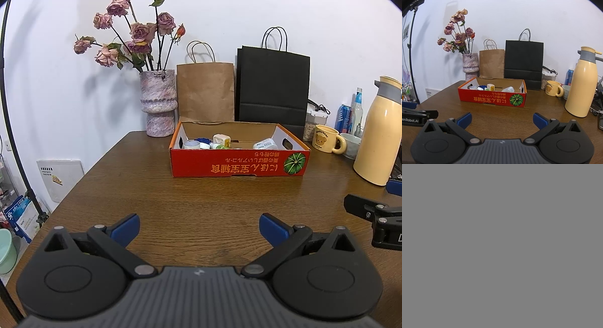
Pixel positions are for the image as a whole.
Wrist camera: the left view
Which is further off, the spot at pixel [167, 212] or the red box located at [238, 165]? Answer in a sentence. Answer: The red box located at [238, 165] is further.
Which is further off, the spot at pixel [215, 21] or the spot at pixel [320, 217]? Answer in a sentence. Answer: The spot at pixel [215, 21] is further.
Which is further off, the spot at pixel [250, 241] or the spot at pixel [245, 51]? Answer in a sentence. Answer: The spot at pixel [245, 51] is further.
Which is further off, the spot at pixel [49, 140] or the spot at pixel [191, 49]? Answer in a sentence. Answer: The spot at pixel [49, 140] is further.
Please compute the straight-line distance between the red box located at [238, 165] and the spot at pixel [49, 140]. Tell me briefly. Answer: Looks like 1045 millimeters.
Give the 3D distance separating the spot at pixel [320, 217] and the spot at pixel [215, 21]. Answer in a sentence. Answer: They're about 715 millimeters apart.
